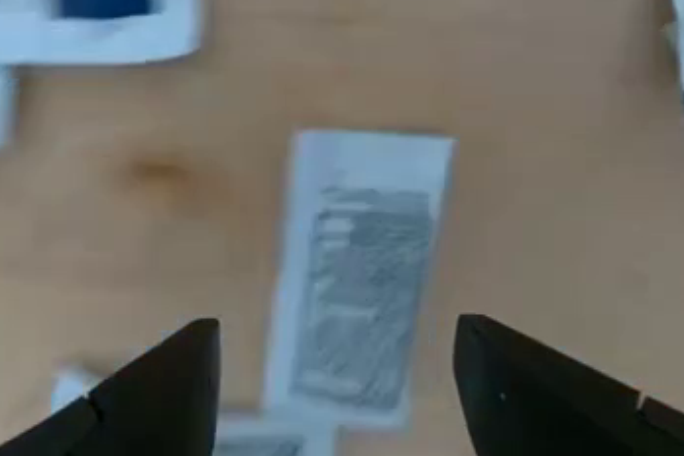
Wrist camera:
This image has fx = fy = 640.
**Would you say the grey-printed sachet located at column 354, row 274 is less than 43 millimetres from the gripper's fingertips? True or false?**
True

